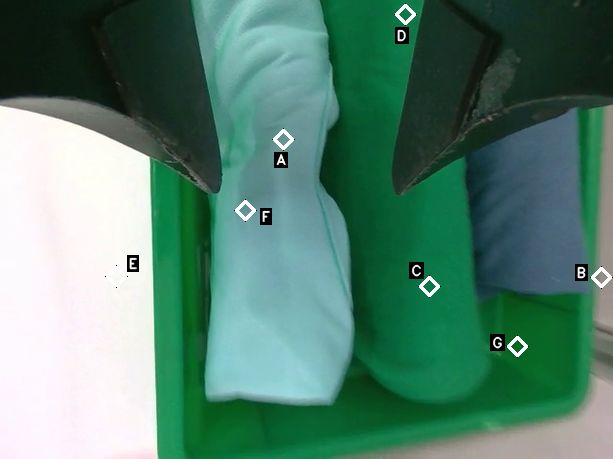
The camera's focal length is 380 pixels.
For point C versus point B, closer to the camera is point C.
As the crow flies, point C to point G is 135 millimeters.
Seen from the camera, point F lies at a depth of 175 millimeters.
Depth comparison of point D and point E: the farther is point E.
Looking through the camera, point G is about 272 millimeters away.
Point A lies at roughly 179 millimeters from the camera.
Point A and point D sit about 85 millimeters from each other.
